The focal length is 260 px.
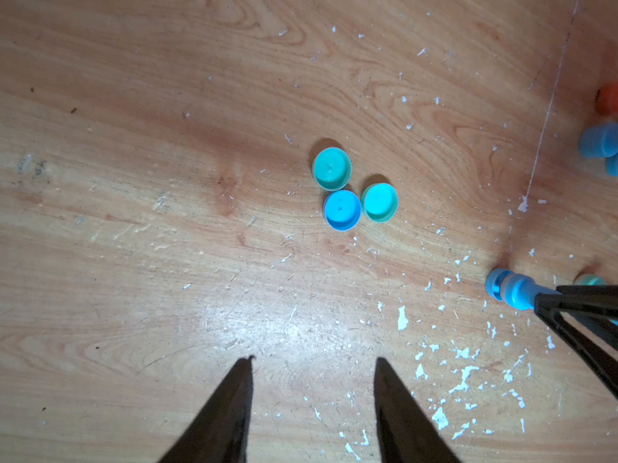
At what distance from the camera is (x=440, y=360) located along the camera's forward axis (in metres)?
0.233

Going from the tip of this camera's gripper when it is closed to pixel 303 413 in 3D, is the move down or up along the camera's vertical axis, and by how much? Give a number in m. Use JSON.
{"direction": "down", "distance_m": 0.088}

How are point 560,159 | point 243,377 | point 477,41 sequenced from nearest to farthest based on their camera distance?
point 243,377 → point 477,41 → point 560,159

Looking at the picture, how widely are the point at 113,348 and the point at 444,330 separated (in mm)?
251

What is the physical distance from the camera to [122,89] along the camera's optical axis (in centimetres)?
14.3

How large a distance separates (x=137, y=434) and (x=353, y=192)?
0.711 feet

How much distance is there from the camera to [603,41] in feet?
0.689

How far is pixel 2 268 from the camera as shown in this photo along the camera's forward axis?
14.6cm

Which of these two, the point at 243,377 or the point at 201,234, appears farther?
the point at 201,234

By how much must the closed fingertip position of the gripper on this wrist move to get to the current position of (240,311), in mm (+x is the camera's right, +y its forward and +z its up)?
(-48, 86, -4)

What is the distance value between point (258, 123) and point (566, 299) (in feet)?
0.753

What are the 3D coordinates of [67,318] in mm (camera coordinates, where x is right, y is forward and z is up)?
(-146, 159, -49)

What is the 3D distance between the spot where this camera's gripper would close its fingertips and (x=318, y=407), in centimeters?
14.3

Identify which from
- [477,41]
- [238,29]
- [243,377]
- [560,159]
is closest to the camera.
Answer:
[243,377]

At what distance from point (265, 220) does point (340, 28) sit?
125 mm

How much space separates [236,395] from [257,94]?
0.149 meters

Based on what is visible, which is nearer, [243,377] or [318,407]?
[243,377]

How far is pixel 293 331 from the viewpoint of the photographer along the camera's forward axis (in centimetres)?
19.5

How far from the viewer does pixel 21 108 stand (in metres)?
0.134

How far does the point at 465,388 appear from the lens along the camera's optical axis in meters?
0.247

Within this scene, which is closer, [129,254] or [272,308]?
[129,254]

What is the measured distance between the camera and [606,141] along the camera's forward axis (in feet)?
0.686

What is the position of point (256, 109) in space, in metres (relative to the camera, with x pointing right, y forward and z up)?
(-0.033, 0.160, 0.071)

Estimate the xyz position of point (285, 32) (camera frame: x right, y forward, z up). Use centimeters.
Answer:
(-1.4, 15.5, 11.4)

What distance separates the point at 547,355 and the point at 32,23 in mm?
460

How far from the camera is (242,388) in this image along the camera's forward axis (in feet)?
0.289

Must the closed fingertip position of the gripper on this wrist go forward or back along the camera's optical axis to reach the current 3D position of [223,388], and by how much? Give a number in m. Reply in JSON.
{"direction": "back", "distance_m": 0.017}
